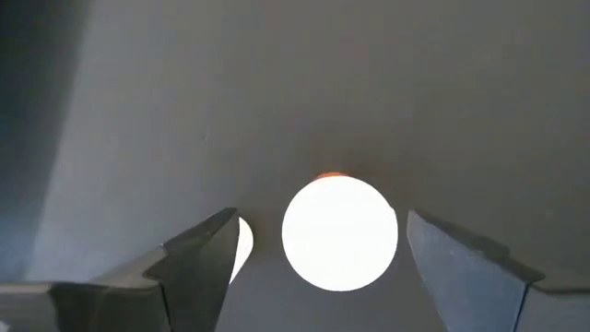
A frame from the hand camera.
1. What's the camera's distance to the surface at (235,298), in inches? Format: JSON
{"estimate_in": 7.5}
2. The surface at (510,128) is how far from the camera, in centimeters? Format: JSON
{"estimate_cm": 16.9}
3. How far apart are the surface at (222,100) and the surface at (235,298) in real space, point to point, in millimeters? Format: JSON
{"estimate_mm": 125}
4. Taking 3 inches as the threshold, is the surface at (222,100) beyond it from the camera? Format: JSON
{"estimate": true}
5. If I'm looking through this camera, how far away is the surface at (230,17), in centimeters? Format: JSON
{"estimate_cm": 17.5}
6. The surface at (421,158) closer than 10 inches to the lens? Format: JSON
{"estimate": true}
